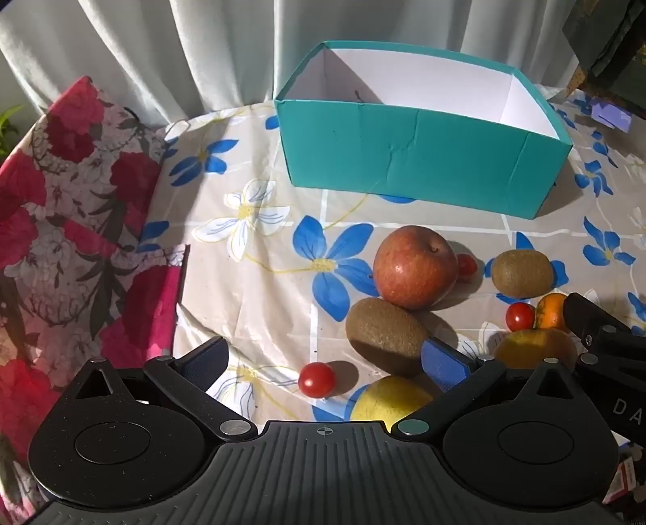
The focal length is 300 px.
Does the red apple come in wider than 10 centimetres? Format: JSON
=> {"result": false}
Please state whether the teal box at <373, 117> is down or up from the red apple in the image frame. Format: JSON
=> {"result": "up"}
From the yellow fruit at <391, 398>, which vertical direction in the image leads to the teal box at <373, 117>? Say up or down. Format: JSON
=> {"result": "up"}
